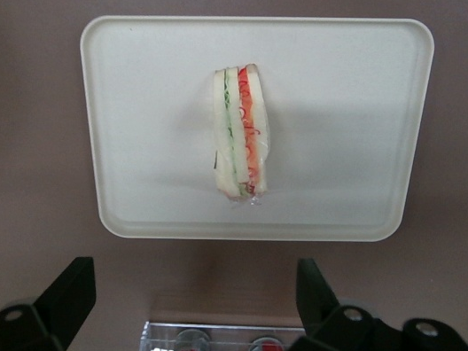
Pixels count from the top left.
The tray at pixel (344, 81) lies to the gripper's right.
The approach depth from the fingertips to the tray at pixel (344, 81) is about 23 cm.
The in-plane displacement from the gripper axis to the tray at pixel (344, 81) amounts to 15 cm right and 9 cm up.
